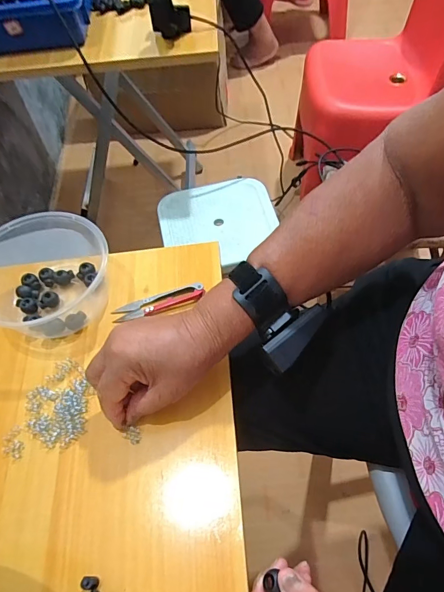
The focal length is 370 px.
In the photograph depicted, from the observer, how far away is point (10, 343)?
1.372 feet

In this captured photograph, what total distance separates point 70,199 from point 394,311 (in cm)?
130.8

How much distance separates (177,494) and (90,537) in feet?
0.26

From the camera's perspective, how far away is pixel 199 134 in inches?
59.46

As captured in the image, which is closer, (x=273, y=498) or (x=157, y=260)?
(x=157, y=260)

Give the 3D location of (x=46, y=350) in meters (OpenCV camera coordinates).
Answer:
(-0.182, 0.067, 0.407)

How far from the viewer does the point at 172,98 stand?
4.621 feet

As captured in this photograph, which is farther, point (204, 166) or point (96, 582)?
point (204, 166)

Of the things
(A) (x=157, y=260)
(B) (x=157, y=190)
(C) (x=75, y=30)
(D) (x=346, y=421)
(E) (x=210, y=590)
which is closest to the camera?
(E) (x=210, y=590)

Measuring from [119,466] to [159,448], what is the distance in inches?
1.52

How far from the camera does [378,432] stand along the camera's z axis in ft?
1.19

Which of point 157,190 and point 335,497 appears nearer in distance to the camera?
point 335,497

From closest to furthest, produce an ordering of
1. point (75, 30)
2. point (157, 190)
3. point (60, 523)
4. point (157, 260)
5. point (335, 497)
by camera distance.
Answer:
point (60, 523), point (157, 260), point (335, 497), point (75, 30), point (157, 190)

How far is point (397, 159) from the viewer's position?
0.29m

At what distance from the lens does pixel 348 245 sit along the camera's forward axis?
31.0cm

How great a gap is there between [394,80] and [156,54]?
64.0cm

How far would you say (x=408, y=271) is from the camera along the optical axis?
1.261ft

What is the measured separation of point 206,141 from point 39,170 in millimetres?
567

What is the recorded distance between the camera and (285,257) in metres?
0.32

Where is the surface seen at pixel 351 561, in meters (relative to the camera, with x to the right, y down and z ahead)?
(0.254, 0.519, 0.592)

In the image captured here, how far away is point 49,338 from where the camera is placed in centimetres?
41.2

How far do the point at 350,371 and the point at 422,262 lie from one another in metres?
0.14

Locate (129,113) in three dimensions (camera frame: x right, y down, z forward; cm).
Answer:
(-25.1, -48.2, 126.6)
